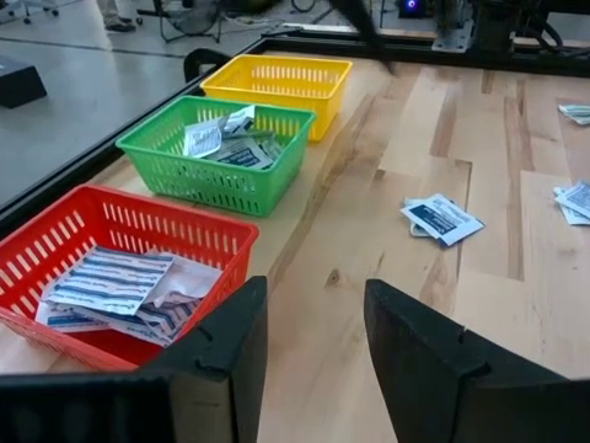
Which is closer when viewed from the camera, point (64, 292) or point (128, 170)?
point (64, 292)

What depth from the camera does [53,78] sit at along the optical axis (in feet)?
10.102

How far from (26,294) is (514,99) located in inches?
22.38

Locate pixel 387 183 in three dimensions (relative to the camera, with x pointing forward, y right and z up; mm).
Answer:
(382, 88, 36)

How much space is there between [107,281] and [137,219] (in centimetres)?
5.5

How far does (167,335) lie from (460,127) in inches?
15.53

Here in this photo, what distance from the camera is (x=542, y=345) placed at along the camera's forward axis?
246mm

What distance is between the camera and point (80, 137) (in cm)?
229.3

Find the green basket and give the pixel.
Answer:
(219,147)

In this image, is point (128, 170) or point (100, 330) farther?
point (128, 170)

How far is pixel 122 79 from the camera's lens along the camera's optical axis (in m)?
3.007

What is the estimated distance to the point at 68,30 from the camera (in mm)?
3914

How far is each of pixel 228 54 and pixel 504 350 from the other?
2.021 ft

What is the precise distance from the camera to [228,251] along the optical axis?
0.269m

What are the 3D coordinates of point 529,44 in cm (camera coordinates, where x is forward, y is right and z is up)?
(60.9, 35.4, 26.7)

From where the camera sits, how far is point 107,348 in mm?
235

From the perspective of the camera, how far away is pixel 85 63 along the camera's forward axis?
10.869ft

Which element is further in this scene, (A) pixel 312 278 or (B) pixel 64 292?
(A) pixel 312 278
